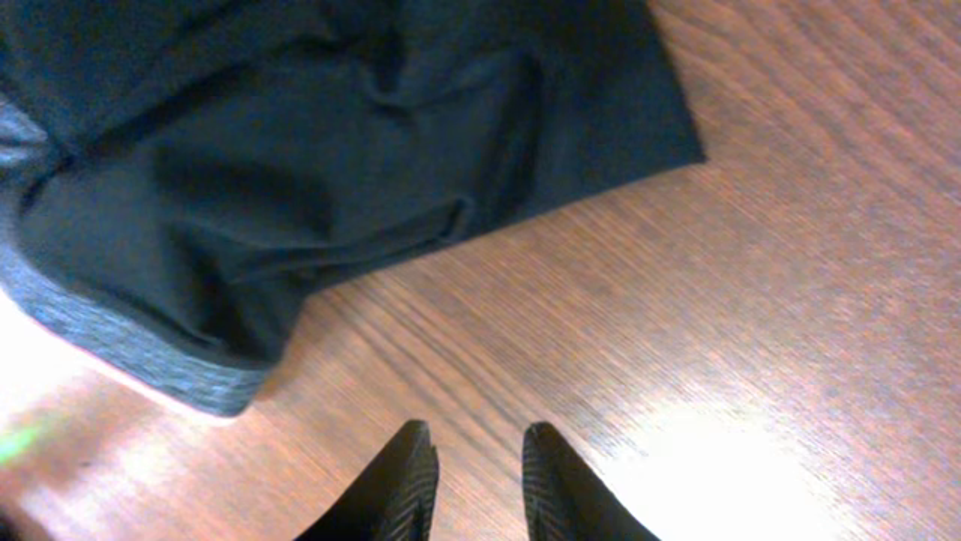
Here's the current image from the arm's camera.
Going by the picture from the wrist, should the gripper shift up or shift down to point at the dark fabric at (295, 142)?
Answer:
Up.
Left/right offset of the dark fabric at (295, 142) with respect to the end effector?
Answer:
7.2 centimeters left.
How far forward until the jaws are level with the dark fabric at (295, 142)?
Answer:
12.2 centimeters.
